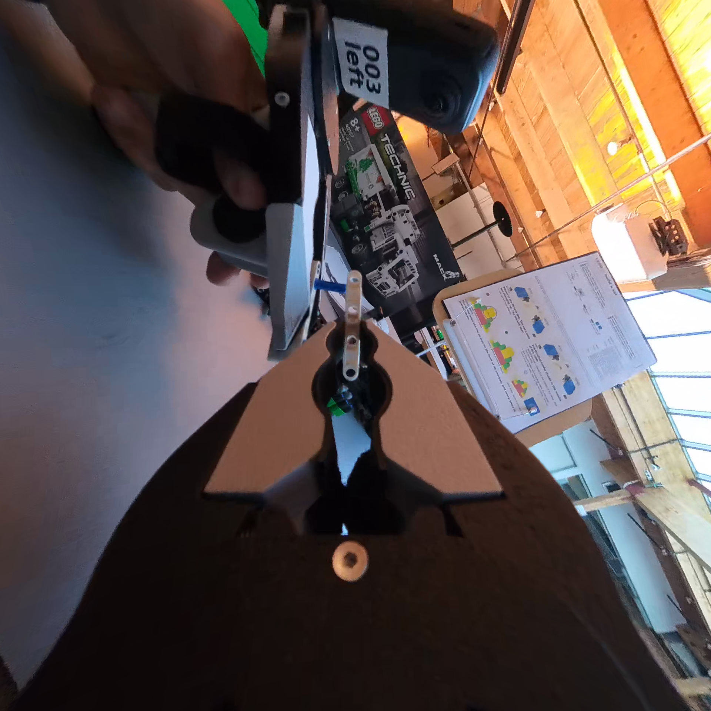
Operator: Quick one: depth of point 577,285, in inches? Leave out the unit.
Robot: 26.1
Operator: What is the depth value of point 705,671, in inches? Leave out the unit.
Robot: 181.2
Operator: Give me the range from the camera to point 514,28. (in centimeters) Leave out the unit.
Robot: 350.4
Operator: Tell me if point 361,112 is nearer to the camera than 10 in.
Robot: No.
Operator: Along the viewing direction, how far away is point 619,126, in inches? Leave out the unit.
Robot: 134.6
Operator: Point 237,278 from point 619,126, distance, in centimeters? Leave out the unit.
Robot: 514.3
